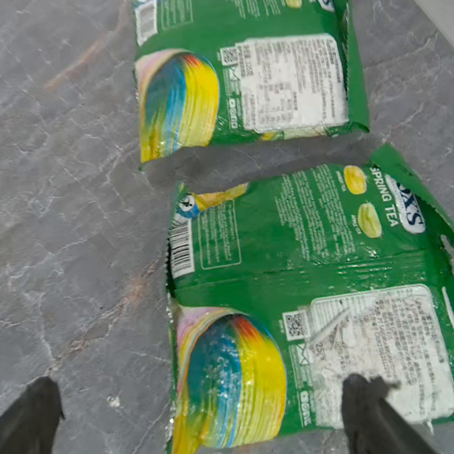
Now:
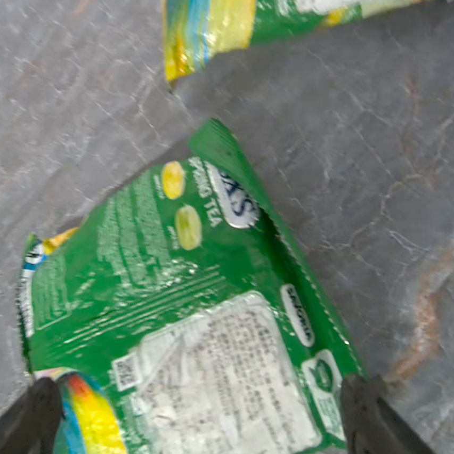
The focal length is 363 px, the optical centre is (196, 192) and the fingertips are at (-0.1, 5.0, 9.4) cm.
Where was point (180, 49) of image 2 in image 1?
[155, 139]
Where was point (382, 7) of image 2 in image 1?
[296, 135]
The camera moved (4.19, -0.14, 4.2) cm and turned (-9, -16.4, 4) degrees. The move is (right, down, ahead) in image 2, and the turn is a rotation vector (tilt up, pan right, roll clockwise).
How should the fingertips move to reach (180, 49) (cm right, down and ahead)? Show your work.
Match in image 1: (155, 139)
Lens distortion: small
With the camera's turn undone = (155, 139) rotated by (9, 16.4, -4) degrees = (254, 77)
Parallax in x = 254 - 180 = 74 px
Pixels from centre = 254 - 196 = 58 px
Depth = (focal length * move right - pixels from centre * move ahead) / parallax = (363 * 4.19 - 58 * 4.2) / 74 = (1520.97 - 243.6) / 74 = 1277.37 / 74 = 17.3 cm
Right of the camera ~ -0.8 cm
Down from the camera ~ -6.4 cm
Offset = (right, down, depth) - fingertips = (-0.8, -6.4, 17.3) - (-0.1, 5.0, 9.4) = (-0.7, -11.4, 7.9) cm
Between the fingers? no
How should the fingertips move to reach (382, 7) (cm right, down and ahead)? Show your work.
Match in image 1: (296, 135)
Lens distortion: small, but non-square pixels can throw off triangulation
Depth by eye ~ 14.4 cm
Right of the camera ~ 7.4 cm
Down from the camera ~ -6.9 cm
Offset = (right, down, depth) - fingertips = (7.4, -6.9, 14.4) - (-0.1, 5.0, 9.4) = (7.5, -11.9, 5.0) cm
Between the fingers? no
